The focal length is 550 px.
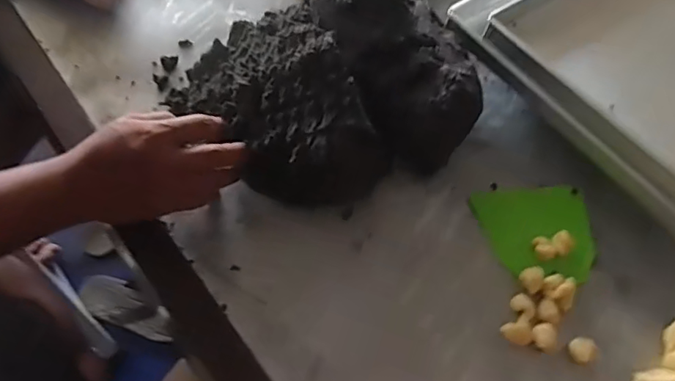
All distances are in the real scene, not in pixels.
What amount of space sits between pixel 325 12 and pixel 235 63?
106mm

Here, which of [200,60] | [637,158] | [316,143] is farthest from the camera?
[200,60]

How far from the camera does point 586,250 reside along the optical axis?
0.536 m

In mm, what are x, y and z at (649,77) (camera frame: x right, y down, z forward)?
(531, -192, 912)

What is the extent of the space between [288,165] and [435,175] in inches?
6.09

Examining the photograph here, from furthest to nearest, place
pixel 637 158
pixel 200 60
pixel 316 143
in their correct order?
pixel 200 60 → pixel 637 158 → pixel 316 143

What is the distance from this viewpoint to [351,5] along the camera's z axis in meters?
0.538

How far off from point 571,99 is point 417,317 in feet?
0.876

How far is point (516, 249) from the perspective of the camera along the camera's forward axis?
530 mm

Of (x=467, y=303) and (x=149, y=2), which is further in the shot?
(x=149, y=2)

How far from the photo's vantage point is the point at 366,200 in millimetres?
546

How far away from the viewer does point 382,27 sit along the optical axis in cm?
54.0

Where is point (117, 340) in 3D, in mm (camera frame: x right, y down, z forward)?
(-430, 294, 1092)

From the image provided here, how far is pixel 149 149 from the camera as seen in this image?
0.469 meters

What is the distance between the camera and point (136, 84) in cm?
59.6

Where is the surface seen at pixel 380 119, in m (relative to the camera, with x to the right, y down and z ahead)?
(0.043, -0.071, 0.545)

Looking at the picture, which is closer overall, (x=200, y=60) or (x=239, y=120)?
(x=239, y=120)

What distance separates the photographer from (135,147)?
46.7 cm

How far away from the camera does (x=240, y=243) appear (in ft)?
1.699

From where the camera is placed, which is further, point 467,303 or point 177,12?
point 177,12

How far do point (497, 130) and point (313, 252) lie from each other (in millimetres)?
252

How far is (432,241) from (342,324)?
0.395 ft

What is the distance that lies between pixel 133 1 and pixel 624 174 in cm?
58.3
